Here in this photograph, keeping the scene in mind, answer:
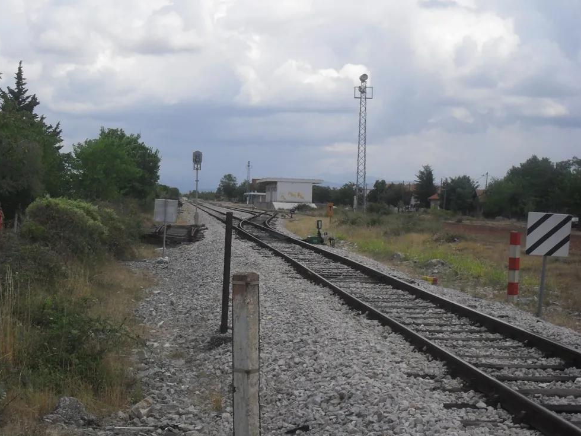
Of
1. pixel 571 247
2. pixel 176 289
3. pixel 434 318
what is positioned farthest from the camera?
pixel 571 247

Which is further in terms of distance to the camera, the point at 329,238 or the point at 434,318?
the point at 329,238

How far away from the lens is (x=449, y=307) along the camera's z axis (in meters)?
10.5

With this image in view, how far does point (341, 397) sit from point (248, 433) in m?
1.94

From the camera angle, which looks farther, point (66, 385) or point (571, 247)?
point (571, 247)

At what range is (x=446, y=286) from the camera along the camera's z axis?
14.8 metres

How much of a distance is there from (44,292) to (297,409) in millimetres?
4927

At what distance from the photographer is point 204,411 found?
606cm

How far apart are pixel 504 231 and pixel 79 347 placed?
41.4 meters

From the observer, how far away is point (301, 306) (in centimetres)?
1027

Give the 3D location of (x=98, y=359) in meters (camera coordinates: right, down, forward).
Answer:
(-2.04, 1.50, 6.74)

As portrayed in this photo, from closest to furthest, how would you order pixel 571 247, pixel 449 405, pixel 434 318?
pixel 449 405 → pixel 434 318 → pixel 571 247

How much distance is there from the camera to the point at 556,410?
5496mm

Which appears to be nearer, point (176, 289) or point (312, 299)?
point (312, 299)

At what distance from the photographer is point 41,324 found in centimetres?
740

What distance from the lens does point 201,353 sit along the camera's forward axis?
8.23 meters

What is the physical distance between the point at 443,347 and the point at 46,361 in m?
4.50

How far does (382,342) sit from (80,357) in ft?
11.8

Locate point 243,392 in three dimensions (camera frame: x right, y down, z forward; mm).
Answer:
(-294, 1103, 3998)

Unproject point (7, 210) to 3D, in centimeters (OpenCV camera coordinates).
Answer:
(-1370, -34, 3061)

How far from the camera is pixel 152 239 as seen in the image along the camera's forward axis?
76.1ft

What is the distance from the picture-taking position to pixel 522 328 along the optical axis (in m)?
8.51

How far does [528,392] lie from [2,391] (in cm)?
464
